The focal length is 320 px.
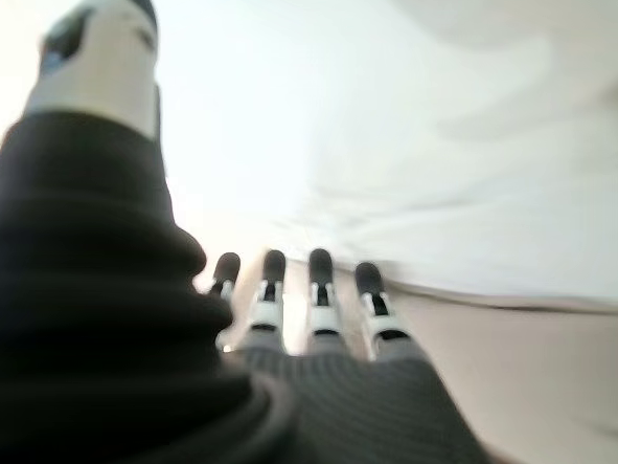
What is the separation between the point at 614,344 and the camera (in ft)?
1.600

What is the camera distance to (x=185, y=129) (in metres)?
0.584

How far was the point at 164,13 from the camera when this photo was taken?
38.0cm

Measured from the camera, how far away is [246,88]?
0.442 metres
